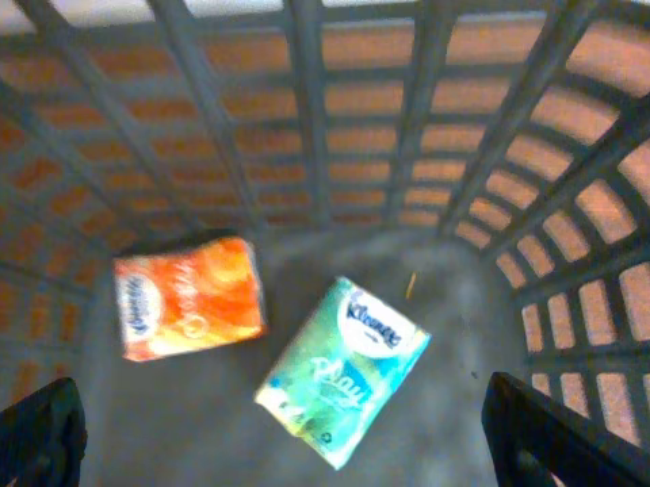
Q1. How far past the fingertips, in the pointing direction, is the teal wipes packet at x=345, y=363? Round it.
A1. approximately 9 cm

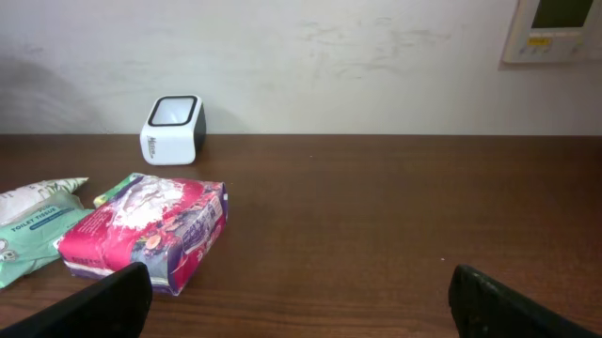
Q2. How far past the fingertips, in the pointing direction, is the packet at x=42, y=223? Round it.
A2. approximately 20 cm

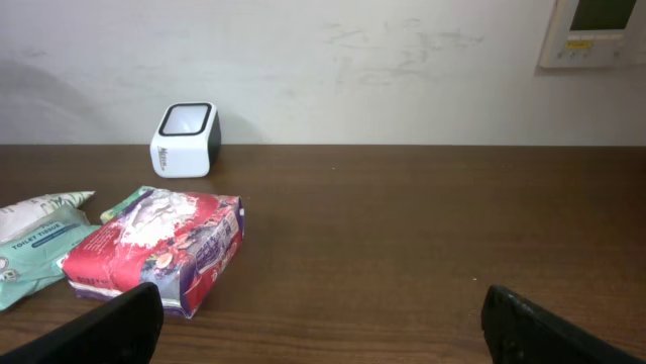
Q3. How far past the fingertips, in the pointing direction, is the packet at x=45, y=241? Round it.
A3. approximately 20 cm

